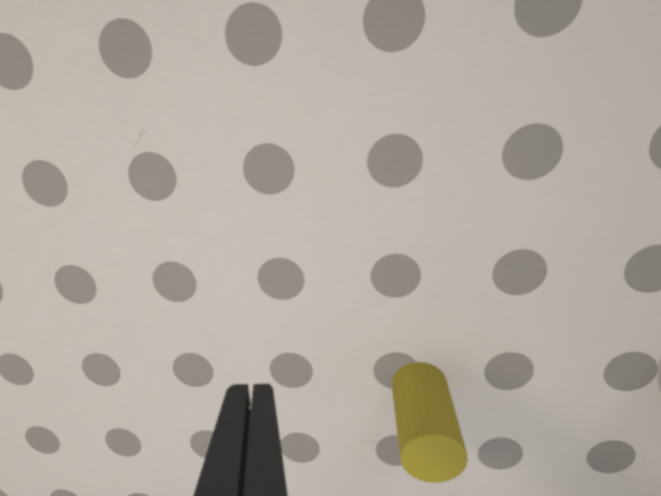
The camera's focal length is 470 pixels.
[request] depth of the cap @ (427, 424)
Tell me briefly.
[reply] It's about 133 millimeters away.
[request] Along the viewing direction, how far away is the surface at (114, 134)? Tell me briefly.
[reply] The depth is 131 millimeters.
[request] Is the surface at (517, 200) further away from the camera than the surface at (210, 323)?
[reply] no
